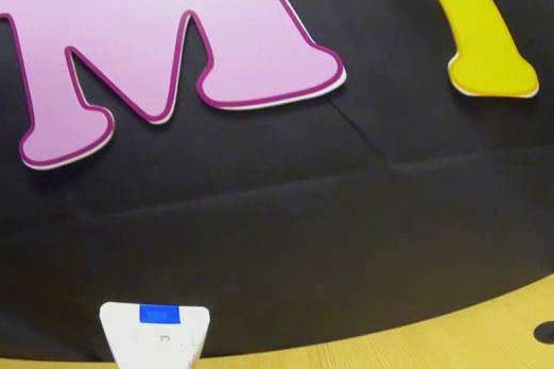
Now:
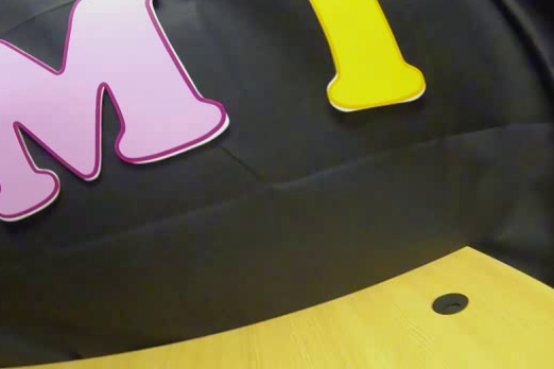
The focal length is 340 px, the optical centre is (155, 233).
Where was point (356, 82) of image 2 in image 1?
[476, 64]
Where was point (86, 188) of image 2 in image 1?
[150, 134]
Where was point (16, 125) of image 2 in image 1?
[69, 51]
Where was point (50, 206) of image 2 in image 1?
[97, 153]
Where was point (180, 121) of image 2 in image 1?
[286, 65]
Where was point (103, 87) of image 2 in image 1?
[189, 15]
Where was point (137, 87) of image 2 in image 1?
[233, 19]
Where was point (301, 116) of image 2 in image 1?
[422, 90]
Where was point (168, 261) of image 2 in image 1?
[242, 248]
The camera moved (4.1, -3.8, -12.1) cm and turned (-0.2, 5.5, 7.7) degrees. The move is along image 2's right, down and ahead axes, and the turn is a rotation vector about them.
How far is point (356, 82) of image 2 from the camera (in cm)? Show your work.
Same point in image 1: (476, 64)
Lens distortion: too large to triangulate
Depth ≈ 35.5 cm
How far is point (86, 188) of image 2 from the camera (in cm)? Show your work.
Same point in image 1: (150, 134)
Lens distortion: too large to triangulate
Depth ≈ 45.1 cm
